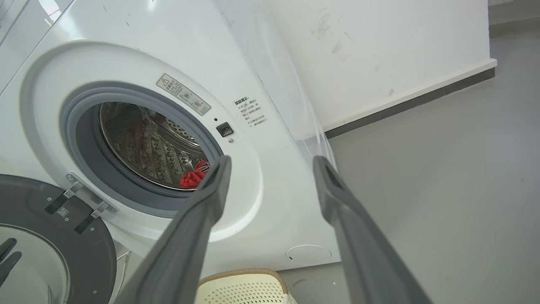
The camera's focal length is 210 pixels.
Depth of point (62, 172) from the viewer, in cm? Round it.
roughly 47 cm
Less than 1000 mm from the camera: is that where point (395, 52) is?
yes
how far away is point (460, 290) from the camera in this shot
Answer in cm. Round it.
roughly 40 cm
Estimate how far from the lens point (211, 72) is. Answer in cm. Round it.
roughly 28 cm
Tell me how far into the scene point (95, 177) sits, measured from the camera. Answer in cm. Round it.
roughly 47 cm
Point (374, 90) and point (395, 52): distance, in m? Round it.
roughly 0.15 m
